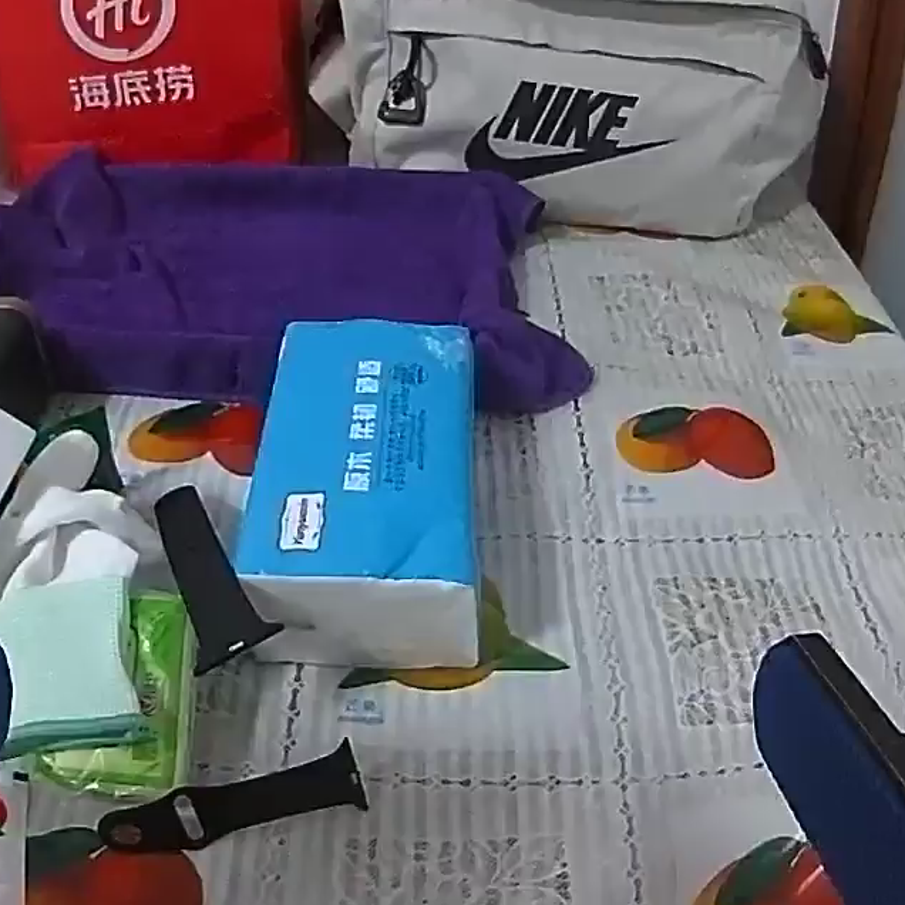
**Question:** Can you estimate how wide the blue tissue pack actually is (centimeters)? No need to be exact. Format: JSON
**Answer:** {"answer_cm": 8}

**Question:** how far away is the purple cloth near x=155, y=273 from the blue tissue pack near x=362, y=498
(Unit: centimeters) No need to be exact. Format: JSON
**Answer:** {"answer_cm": 29}

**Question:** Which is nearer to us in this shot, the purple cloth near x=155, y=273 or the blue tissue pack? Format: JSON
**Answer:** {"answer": "blue tissue pack"}

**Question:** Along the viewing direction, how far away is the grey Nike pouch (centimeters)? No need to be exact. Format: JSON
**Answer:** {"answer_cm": 55}

